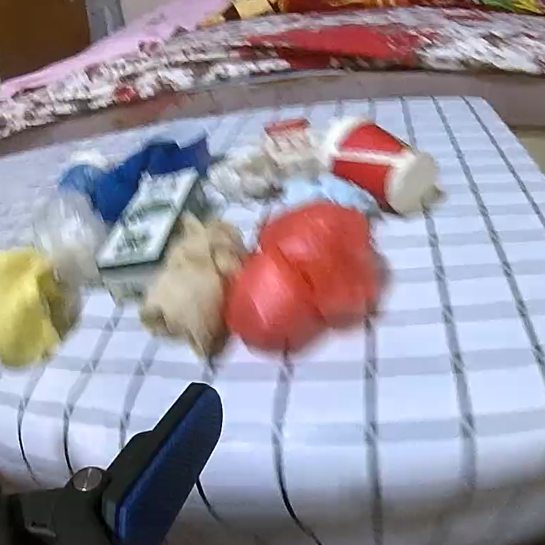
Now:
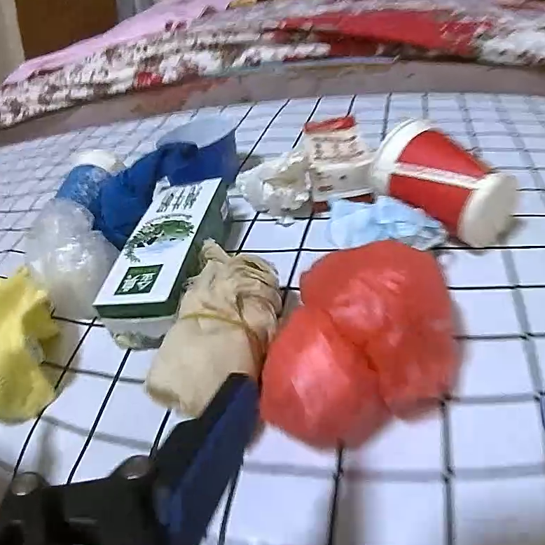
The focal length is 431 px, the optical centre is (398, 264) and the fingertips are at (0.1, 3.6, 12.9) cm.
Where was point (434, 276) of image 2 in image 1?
[359, 222]
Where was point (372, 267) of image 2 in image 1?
[310, 215]
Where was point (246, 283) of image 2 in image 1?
[218, 239]
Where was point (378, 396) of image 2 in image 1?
[315, 306]
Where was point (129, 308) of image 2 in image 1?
[126, 265]
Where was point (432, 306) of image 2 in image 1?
[356, 241]
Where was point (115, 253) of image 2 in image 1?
[112, 228]
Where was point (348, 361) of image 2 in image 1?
[292, 279]
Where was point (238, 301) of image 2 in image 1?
[212, 253]
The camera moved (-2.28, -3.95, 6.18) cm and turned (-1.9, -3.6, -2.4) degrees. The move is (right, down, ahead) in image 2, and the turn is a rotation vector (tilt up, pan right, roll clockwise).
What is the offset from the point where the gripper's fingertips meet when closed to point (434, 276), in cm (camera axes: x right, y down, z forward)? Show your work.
Same point in image 1: (359, 222)
Lens distortion: small
Corrected for the turn = (359, 222) rotated by (1.9, 3.6, 2.4) degrees = (388, 207)
Disparity in y = 207 - 276 = -69 px
Pixels from centre = 207 - 264 = -57 px
Depth = (focal length * move down - pixels from centre * move ahead) / disparity = (431 * (-3.95) - (-57) * 6.18) / (-69) = (-1702.45 - (-352.26)) / (-69) = -1350.19 / (-69) = 19.6 cm
Right of the camera = (x - centre x) * depth / focal length = (434 - 398) * 19.6 / 431 = 1.6 cm
Down from the camera = (y - centre y) * depth / focal length = (276 - 264) * 19.6 / 431 = 0.5 cm
Offset = (right, down, depth) - fingertips = (1.6, 0.5, 19.6) - (0.1, 3.6, 12.9) = (1.5, -3.1, 6.7) cm
If I closed now, would that point be between the fingertips? no
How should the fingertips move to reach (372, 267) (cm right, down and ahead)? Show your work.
Same point in image 1: (310, 215)
Lens distortion: small
Corrected for the turn = (310, 215) rotated by (1.9, 3.6, 2.4) degrees = (340, 198)
Disparity in y = 198 - 267 = -69 px
Pixels from centre = 198 - 264 = -66 px
Depth = (focal length * move down - pixels from centre * move ahead) / disparity = (431 * (-3.95) - (-66) * 6.18) / (-69) = (-1702.45 - (-407.88)) / (-69) = -1294.57 / (-69) = 18.8 cm
Right of the camera = (x - centre x) * depth / focal length = (372 - 398) * 18.8 / 431 = -1.1 cm
Down from the camera = (y - centre y) * depth / focal length = (267 - 264) * 18.8 / 431 = 0.1 cm
Offset = (right, down, depth) - fingertips = (-1.1, 0.1, 18.8) - (0.1, 3.6, 12.9) = (-1.2, -3.5, 5.9) cm
If I closed now, would that point be between the fingertips? no
